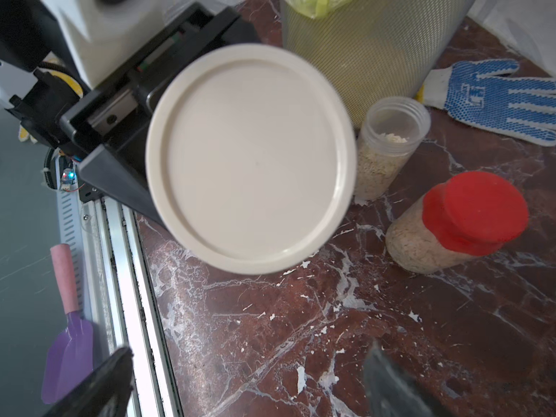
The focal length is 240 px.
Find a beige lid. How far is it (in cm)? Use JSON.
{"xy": [250, 147], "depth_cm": 9.5}
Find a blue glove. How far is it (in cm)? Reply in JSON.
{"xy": [516, 107], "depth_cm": 37.6}
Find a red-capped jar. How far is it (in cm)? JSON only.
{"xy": [470, 214], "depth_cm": 21.2}
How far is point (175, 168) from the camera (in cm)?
9.4
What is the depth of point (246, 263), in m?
0.094
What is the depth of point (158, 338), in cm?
34.8
